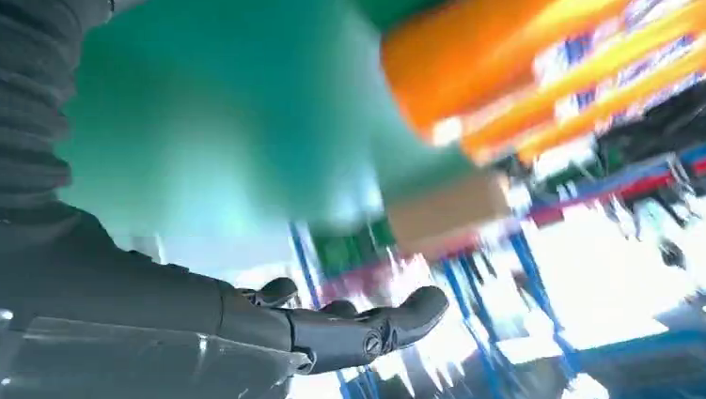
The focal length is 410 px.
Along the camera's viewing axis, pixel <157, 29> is 20 centimetres out.
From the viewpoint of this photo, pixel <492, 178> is 82 centimetres away.
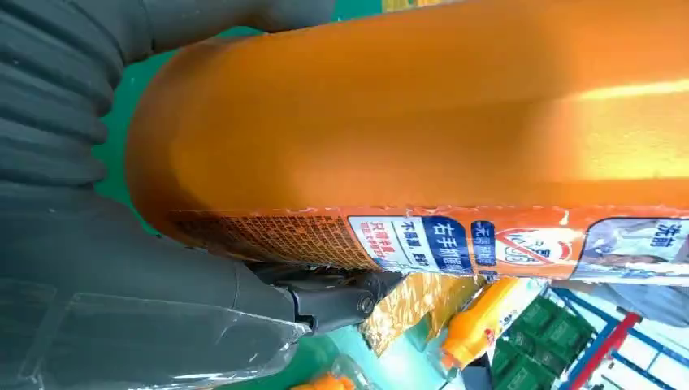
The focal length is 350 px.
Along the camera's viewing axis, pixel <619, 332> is 261 centimetres out.
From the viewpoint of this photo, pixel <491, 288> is 59 centimetres away.
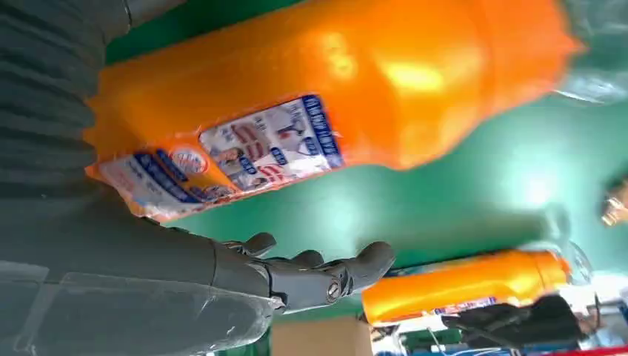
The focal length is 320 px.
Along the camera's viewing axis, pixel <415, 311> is 44 centimetres out.
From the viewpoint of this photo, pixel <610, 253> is 49 centimetres away.
